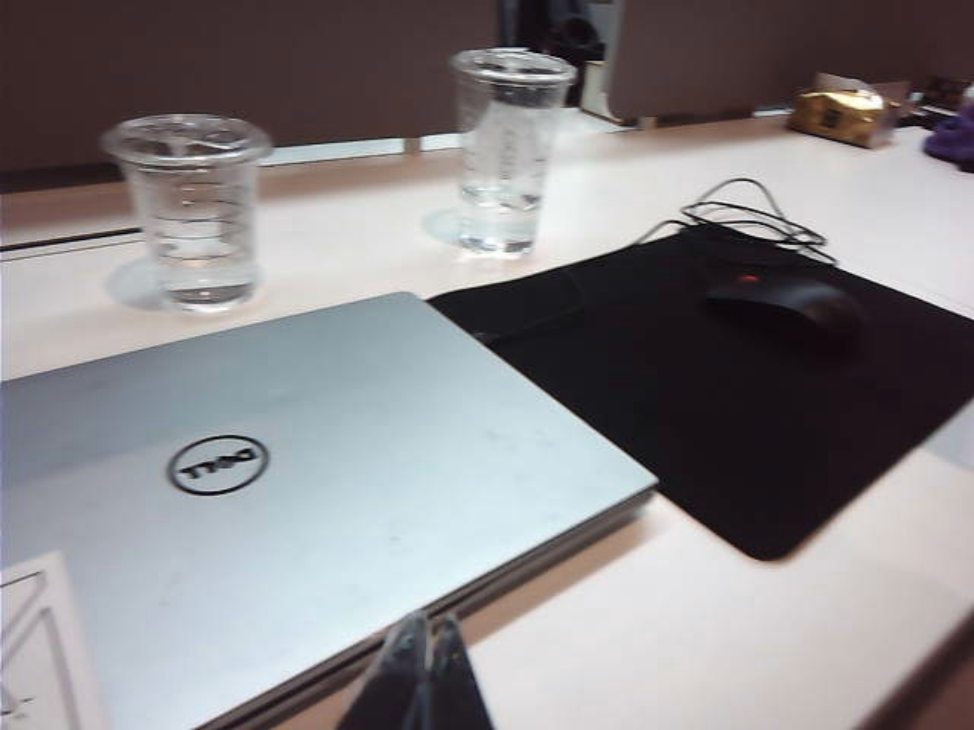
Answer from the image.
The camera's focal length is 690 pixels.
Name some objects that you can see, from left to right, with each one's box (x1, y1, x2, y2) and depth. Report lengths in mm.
white paper sheet: [0, 554, 108, 730], 214 mm
silver Dell laptop: [2, 294, 656, 730], 277 mm
clear plastic cup: [102, 114, 271, 312], 409 mm
black mouse pad: [431, 227, 974, 560], 384 mm
clear plastic cup: [450, 49, 577, 256], 505 mm
black computer mouse: [706, 274, 867, 350], 471 mm
gold tissue pack: [788, 73, 901, 148], 1093 mm

